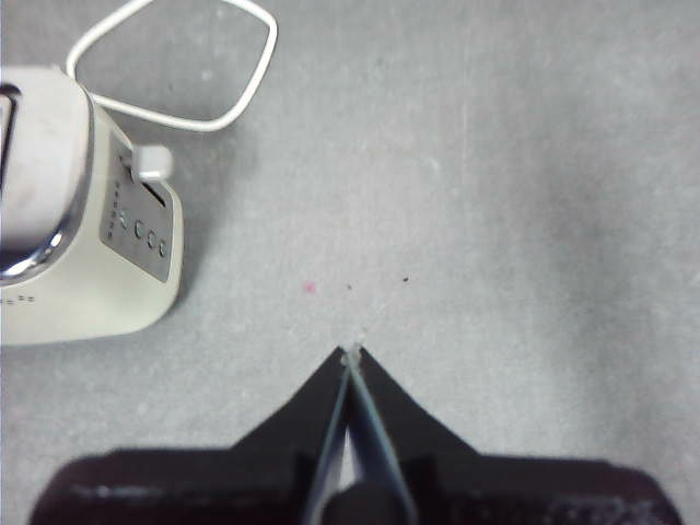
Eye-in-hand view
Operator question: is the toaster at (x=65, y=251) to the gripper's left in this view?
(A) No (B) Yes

(B)

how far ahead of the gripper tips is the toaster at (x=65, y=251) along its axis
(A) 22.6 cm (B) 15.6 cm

(B)

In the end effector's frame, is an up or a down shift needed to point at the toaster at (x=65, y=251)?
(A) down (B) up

(A)

